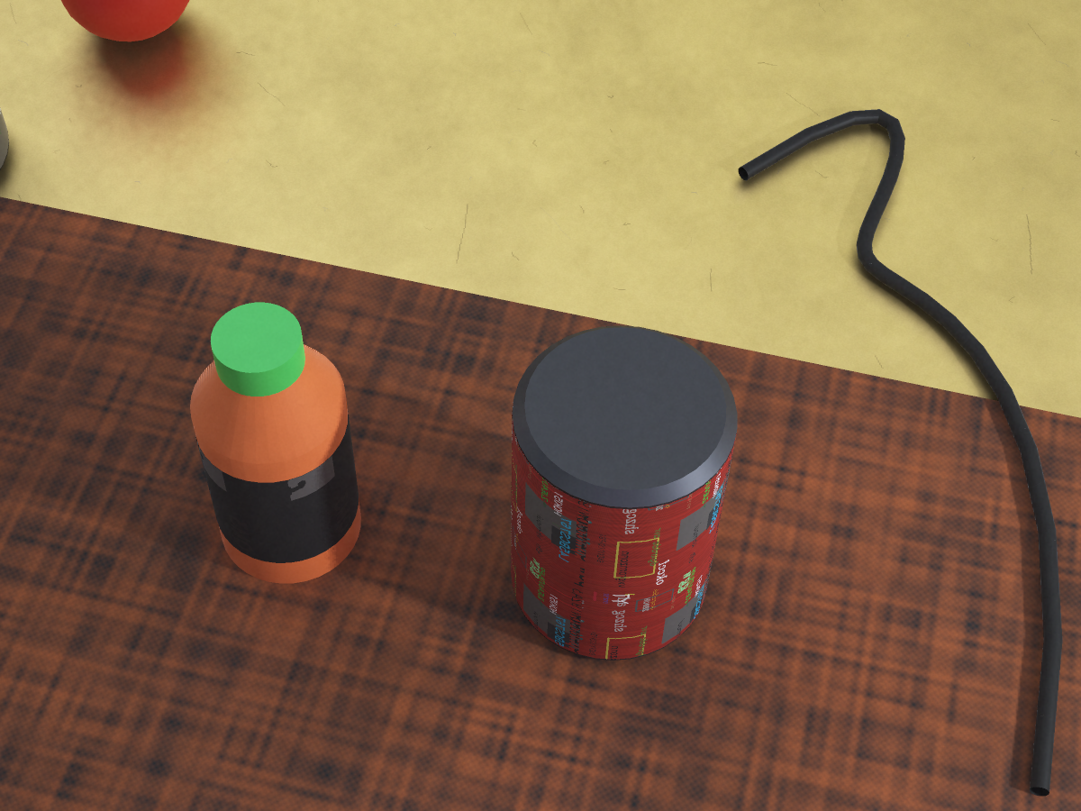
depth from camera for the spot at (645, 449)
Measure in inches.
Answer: 21.3 inches
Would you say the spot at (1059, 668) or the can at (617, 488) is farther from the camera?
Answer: the spot at (1059, 668)
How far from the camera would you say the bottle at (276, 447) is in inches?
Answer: 22.5 inches
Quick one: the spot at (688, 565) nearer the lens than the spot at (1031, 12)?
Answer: yes
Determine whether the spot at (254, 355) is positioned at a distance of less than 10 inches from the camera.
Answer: no
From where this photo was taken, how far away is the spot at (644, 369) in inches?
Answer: 22.1 inches
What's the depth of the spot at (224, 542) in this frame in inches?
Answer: 25.1 inches
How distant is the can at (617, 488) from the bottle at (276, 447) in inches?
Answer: 4.7 inches
